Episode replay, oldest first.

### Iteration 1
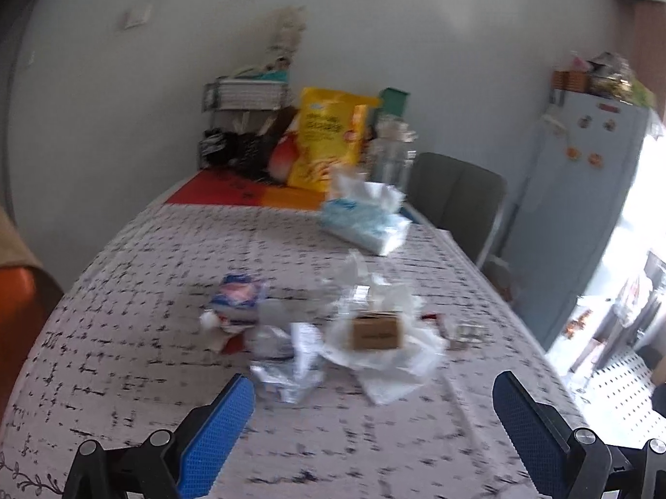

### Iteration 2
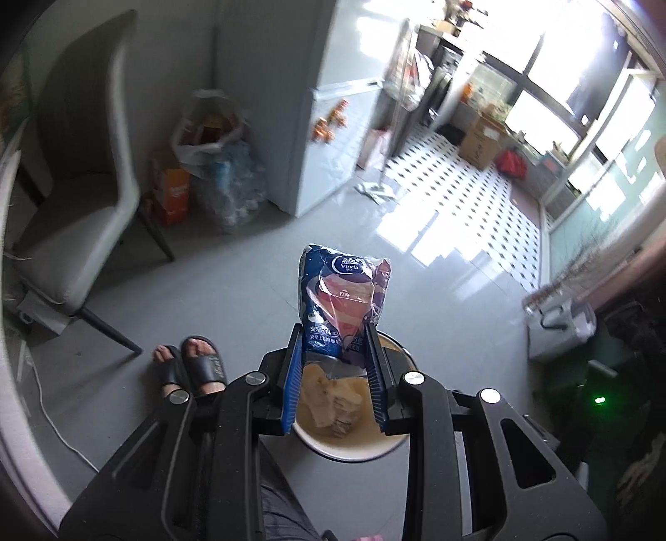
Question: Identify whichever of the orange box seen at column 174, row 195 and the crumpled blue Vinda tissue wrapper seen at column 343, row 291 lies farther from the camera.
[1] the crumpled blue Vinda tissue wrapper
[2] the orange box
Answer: [2]

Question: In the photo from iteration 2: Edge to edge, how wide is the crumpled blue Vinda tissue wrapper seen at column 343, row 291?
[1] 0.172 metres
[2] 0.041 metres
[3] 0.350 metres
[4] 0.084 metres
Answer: [2]

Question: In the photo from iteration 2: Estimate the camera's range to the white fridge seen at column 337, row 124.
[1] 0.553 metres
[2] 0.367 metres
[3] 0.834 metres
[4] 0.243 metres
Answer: [3]

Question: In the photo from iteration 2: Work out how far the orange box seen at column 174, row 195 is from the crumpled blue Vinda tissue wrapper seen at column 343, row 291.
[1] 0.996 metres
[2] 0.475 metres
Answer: [1]

